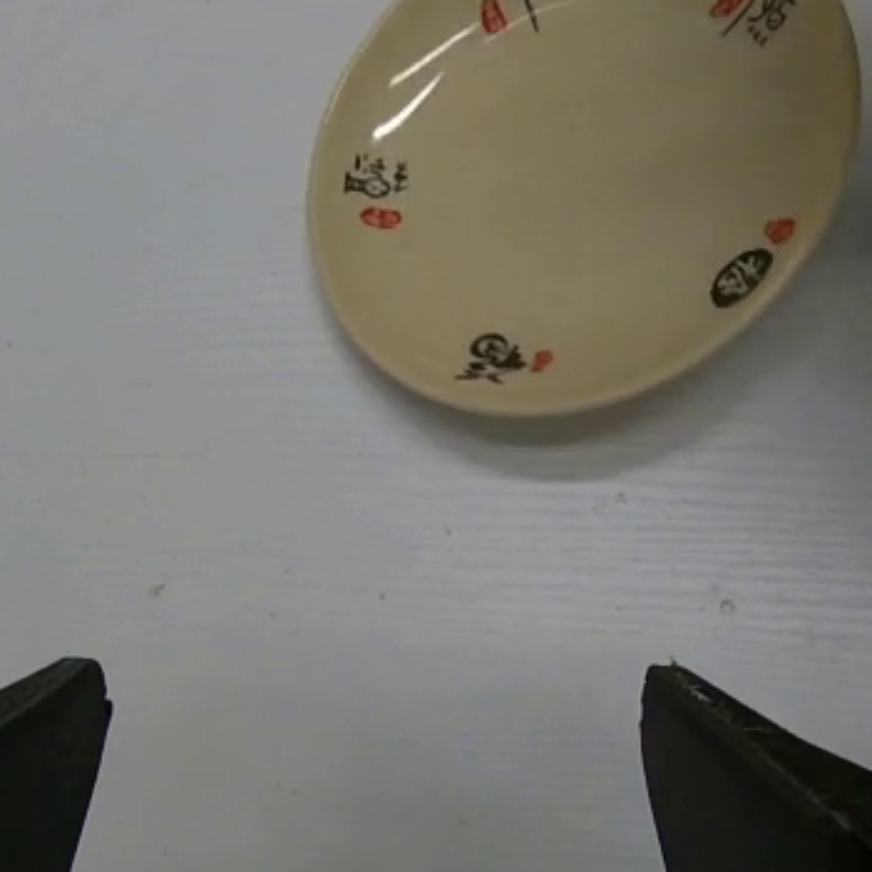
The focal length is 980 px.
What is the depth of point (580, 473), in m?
0.281
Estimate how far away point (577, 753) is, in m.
0.276
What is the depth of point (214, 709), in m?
0.297
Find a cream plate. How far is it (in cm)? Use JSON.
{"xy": [577, 172], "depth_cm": 28.7}
